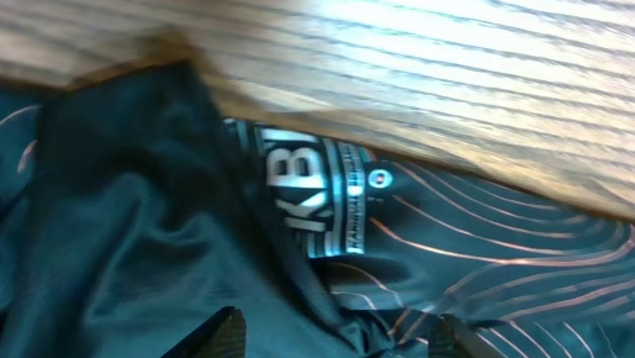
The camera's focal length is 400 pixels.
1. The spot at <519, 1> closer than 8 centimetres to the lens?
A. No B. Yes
A
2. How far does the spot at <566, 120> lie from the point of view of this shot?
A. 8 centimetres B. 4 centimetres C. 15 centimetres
C
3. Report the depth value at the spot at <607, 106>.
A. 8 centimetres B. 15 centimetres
B
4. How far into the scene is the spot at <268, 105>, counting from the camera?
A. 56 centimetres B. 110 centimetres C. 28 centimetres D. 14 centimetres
D
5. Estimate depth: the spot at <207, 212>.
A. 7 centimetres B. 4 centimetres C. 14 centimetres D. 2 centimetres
C
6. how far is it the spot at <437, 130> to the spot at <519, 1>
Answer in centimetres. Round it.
5 centimetres.
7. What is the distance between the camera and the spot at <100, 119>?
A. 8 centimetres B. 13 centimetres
B
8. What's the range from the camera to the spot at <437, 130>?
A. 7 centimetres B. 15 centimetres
B
